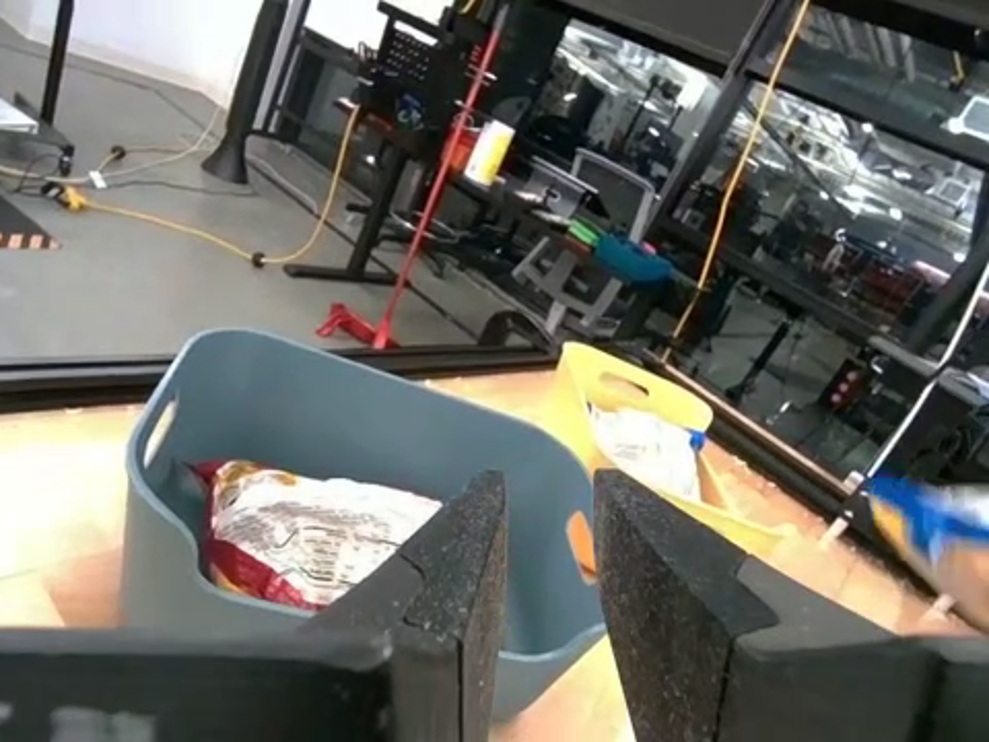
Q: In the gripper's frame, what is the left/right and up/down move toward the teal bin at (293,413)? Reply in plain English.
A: The alignment correction needed for the teal bin at (293,413) in the gripper's frame is 10.6 cm left and 7.5 cm down.
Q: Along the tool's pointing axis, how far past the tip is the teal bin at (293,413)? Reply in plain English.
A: Along the gripper's pointing direction, the teal bin at (293,413) lies ahead of the fingertips by 20.9 cm.
